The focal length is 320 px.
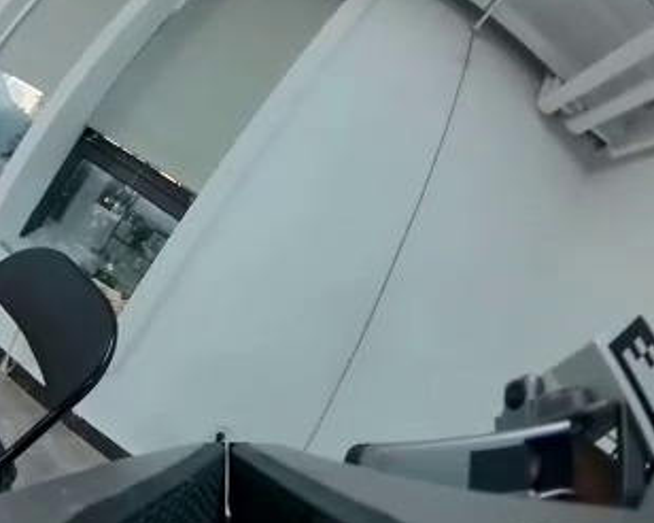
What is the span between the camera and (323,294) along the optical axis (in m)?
1.269

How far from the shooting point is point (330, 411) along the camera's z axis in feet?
4.085

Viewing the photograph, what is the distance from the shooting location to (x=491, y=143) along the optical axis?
58.87 inches

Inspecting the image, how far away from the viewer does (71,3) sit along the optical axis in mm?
1165

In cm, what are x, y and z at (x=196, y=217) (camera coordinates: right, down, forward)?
(-49.2, -17.5, 115.6)

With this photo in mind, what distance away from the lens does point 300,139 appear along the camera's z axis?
128.7cm

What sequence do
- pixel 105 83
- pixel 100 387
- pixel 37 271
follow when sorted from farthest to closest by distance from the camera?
1. pixel 105 83
2. pixel 100 387
3. pixel 37 271

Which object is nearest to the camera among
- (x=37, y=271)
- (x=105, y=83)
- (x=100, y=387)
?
(x=37, y=271)

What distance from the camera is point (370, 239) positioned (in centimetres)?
132.5

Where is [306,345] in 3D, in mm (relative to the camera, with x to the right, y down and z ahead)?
(-70, 328, 1244)

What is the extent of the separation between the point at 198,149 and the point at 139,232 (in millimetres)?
522

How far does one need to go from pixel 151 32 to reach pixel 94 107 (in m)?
0.505

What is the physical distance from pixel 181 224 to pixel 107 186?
0.679m

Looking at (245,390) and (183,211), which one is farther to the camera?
(183,211)

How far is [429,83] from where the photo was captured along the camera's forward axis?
4.742ft

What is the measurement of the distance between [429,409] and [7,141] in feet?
9.113

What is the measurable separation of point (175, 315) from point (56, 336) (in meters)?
0.691

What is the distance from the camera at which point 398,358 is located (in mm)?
1320

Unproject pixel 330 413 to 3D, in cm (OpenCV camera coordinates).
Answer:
(3.6, 60.9, 124.5)

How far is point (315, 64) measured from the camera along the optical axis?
1313 mm

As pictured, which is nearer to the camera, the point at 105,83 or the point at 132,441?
the point at 132,441

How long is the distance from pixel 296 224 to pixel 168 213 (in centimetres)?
65.8
